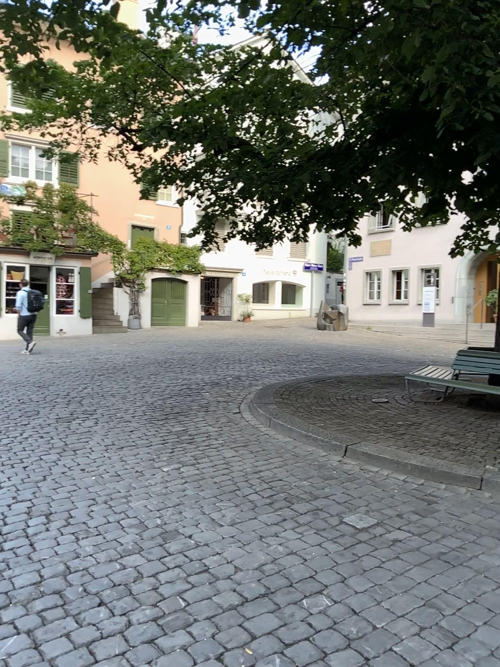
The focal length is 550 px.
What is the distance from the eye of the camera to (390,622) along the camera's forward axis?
8.03 feet

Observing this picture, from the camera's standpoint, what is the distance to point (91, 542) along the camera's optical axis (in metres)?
3.19

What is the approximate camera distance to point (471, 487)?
13.5 ft

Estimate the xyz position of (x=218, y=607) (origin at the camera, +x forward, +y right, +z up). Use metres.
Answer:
(2.55, -0.15, -1.27)

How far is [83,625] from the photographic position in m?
2.42

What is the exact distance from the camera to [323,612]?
8.26ft

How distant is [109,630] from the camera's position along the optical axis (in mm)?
2385

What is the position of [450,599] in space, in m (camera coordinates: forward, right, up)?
(2.64, 0.95, -1.28)

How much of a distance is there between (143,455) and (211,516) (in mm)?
1419

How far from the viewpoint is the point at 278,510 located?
368 centimetres

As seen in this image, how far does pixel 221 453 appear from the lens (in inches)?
194

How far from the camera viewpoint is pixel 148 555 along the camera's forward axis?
3.03m

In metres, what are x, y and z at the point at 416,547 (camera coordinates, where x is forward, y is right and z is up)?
(3.17, 0.95, -1.24)

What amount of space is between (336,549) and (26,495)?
222 centimetres
